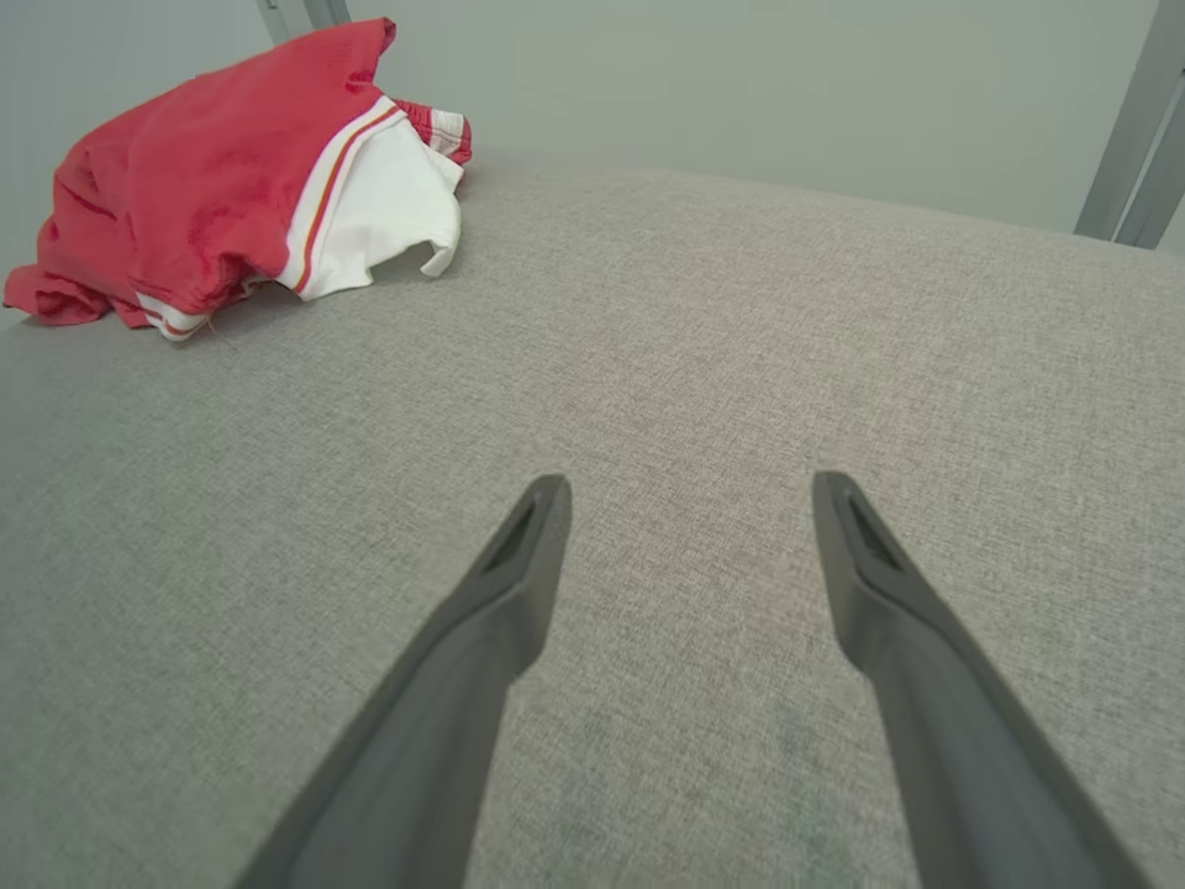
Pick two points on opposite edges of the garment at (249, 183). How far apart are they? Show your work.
Real span: about 25.5 cm
Edge pixels: (38, 237), (469, 129)
Apparent span = sqrt((469 - 38)^2 + (237 - 129)^2) = 444 px
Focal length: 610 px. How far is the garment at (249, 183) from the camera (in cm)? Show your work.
Distance from the camera = focal length * real span / apparent span = 610 * 25.5 / 444 = 35.0 cm
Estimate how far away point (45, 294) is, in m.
0.33
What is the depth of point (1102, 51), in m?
0.49
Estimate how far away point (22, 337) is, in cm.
33.3
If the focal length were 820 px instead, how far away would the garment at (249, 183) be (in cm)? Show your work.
Distance from the camera = focal length * real span / apparent span = 820 * 25.5 / 444 = 47.1 cm
